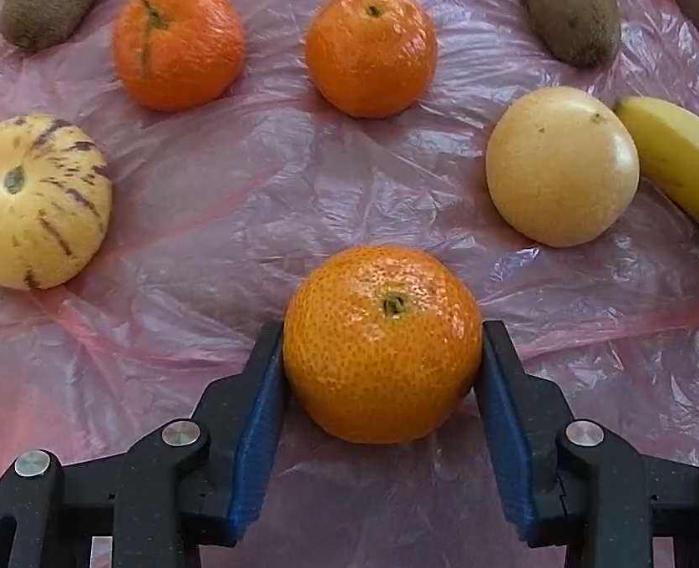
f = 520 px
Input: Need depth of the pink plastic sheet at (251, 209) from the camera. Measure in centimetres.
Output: 14.6 cm
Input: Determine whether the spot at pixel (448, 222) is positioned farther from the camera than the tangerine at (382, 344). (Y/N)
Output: Y
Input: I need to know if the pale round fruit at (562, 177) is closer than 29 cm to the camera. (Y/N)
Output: Y
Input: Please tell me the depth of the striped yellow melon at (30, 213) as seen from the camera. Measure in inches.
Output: 4.6 in
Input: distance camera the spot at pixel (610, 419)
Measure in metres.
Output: 0.124 m
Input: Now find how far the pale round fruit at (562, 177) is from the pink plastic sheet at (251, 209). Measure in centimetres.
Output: 9.1 cm
